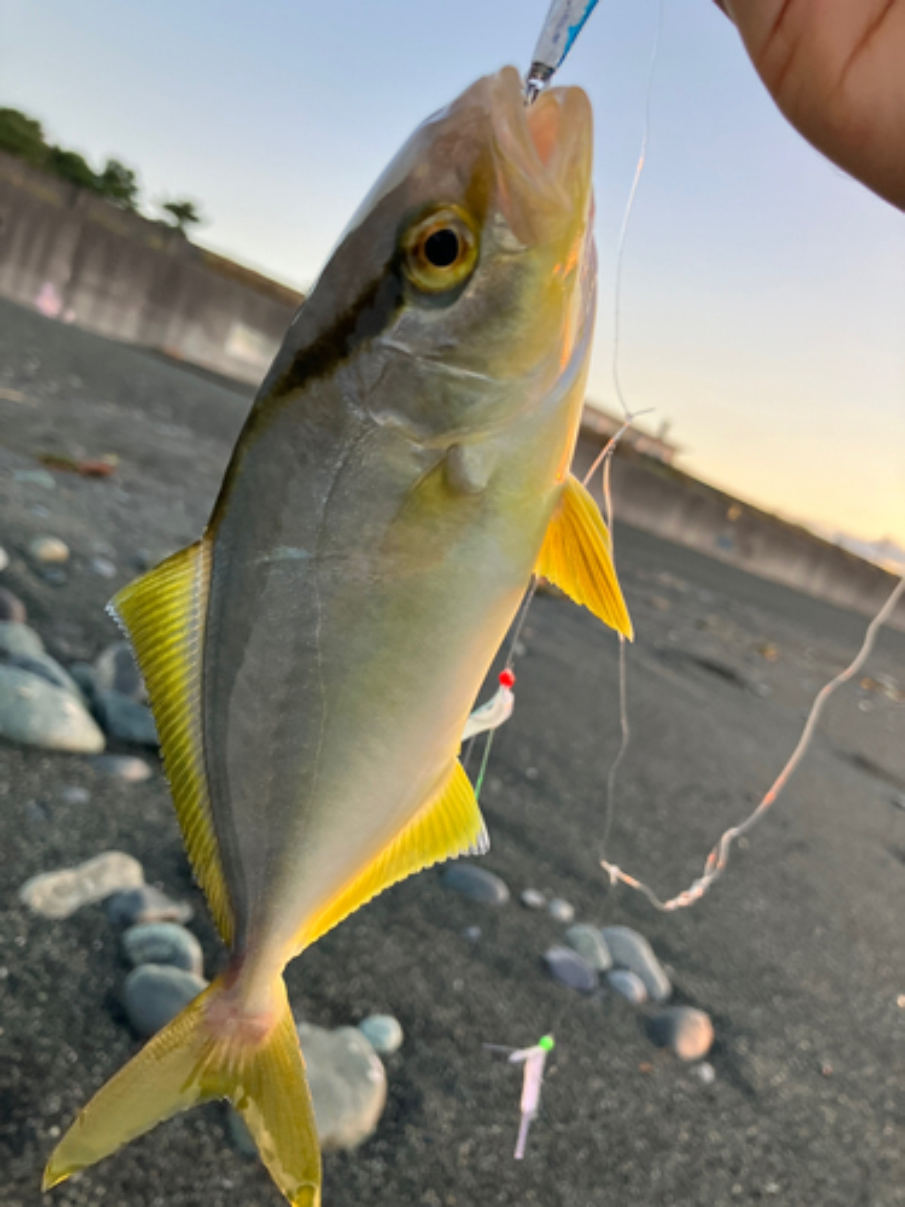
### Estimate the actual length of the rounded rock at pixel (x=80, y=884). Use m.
It's about 0.075 m long.

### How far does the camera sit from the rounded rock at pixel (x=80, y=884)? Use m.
It's roughly 0.674 m from the lens.

